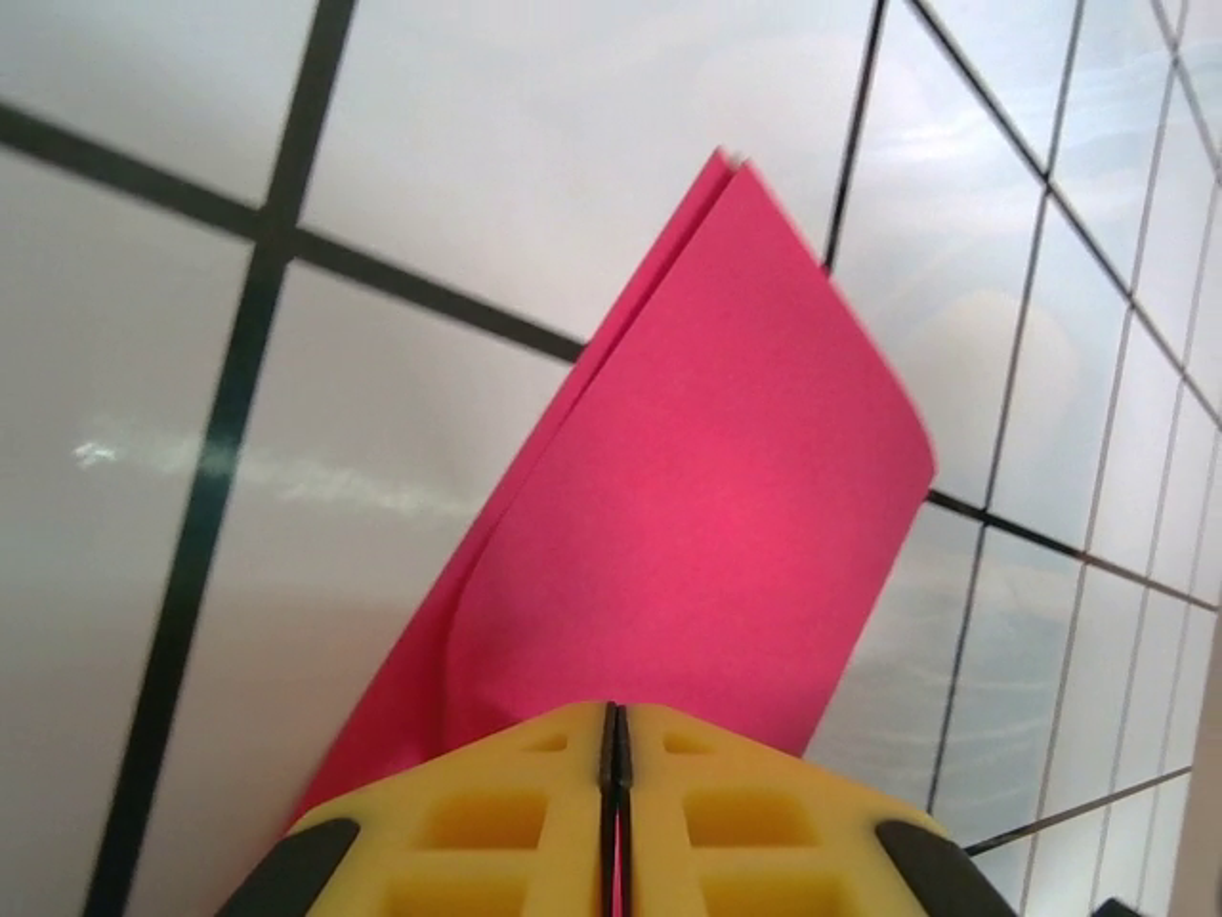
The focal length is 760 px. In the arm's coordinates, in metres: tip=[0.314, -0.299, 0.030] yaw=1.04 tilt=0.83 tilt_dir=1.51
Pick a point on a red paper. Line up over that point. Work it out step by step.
Red paper: at (684, 543)
Where the gripper would land: (520, 689)
Offset right in the picture ~ 0.035 m
Offset up in the picture ~ 0.016 m
Picture right, in the arm's axes = (cos(yaw), sin(yaw)) = (cos(1.04), sin(1.04)) = (0.506, 0.862)
Picture up, in the arm's axes = (-sin(yaw), cos(yaw)) = (-0.862, 0.506)
Move = offset right * picture right + offset up * picture up = 0.035 * (0.506, 0.862) + 0.016 * (-0.862, 0.506) = (0.004, 0.038) m
Target = tip + move = (0.314, -0.299) + (0.004, 0.038) = (0.318, -0.261) m
Distance to move = sqrt(0.004**2 + 0.038**2) = 0.038 m
Already lined up (within 0.02 m)? 0.038 >= 0.02, so no
